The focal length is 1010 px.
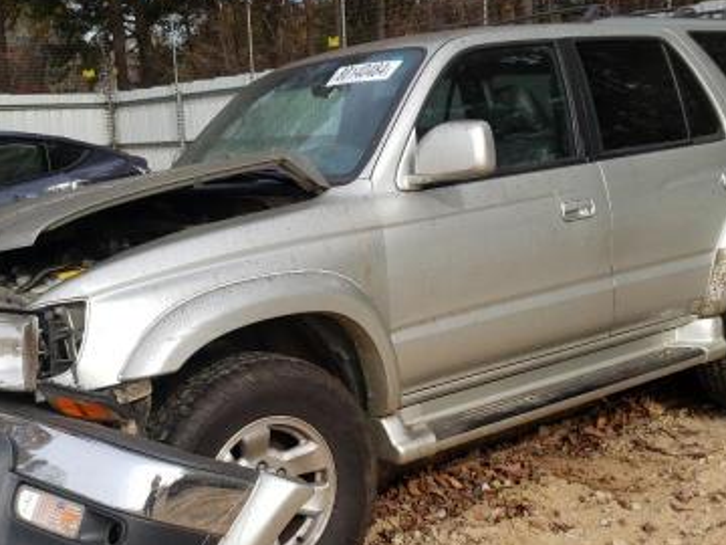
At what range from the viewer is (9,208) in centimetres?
329

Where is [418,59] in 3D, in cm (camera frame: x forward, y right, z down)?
(372, 20, -77)

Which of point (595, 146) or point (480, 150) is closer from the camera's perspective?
point (480, 150)

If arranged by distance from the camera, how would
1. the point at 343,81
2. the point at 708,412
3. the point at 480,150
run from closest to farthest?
the point at 480,150
the point at 343,81
the point at 708,412

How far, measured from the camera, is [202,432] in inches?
109

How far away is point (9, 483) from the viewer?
2.58m

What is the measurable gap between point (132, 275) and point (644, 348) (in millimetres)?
2352

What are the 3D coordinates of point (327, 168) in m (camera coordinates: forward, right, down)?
(3.52, -0.12, -0.36)

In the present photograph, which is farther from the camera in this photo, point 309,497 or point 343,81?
point 343,81

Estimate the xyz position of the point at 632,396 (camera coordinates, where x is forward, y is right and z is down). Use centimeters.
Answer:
(512, 136, 63)

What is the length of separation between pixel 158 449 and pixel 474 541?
143 cm

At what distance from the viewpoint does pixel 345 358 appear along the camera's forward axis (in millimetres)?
3333

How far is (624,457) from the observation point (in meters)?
4.39

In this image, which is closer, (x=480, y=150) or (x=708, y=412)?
(x=480, y=150)

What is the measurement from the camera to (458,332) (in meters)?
3.52

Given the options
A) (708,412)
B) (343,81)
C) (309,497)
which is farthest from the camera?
(708,412)

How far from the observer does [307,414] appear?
9.78ft

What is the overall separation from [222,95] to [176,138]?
154cm

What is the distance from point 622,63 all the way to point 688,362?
4.25ft

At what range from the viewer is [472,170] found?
3304mm

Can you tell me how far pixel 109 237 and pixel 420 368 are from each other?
1.13 meters

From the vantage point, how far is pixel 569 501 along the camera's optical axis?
3906 mm

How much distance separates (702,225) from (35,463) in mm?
2994
